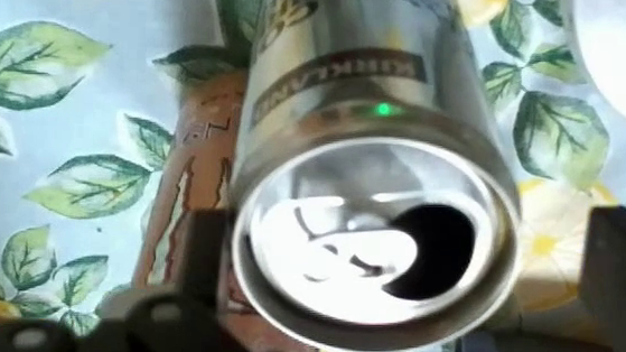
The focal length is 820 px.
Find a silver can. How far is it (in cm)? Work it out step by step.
Pixel: (375, 196)
Opposite edges: (243, 119), (488, 119)
Apparent span = 488 − 243 = 245 px
Actual span ≈ 4.7 cm
Distance from the camera = focal length × actual span / apparent span = 820 × 4.7 / 245 = 15.7 cm
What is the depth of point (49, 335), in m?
0.111
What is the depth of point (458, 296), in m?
0.157
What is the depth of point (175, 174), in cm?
26.4
